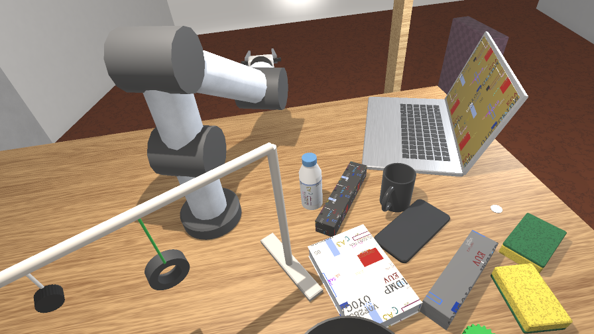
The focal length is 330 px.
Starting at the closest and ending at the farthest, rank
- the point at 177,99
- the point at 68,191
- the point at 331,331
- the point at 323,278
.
the point at 331,331 < the point at 177,99 < the point at 323,278 < the point at 68,191

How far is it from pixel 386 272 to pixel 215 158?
36.2 cm

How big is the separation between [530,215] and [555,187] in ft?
5.533

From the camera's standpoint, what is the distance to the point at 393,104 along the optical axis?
101.2cm

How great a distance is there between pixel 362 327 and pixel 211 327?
0.827 feet

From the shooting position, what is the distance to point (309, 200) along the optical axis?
0.706 metres

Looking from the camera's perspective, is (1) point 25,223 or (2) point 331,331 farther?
(1) point 25,223

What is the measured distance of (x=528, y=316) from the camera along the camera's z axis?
1.627 ft

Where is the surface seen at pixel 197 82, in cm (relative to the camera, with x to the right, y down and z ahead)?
(-15.6, -13.3, 51.9)

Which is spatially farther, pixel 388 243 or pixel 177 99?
pixel 388 243

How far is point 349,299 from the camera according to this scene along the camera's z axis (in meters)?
0.531

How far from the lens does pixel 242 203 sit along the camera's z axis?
2.479ft

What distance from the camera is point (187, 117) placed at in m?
0.535

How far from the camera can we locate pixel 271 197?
0.763 metres

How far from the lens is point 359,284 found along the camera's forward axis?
550 mm

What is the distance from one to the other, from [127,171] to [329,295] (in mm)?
628

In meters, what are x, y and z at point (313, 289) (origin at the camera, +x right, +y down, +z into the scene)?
(0.029, 0.213, 0.570)

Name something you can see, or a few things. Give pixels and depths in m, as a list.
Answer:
- box [341,199]: 0.695 m
- sponge [530,299]: 0.515 m
